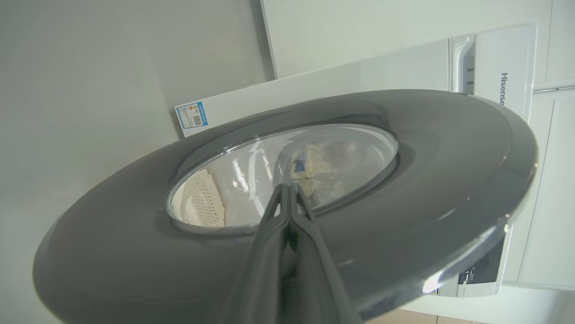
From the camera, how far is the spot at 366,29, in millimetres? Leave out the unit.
826
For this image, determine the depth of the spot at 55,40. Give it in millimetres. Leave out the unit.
405
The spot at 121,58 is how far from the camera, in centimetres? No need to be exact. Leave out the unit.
52
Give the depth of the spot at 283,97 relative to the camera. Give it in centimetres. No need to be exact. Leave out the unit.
48
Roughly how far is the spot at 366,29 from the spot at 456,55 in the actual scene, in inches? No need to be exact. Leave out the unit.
24
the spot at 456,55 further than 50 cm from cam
Nope
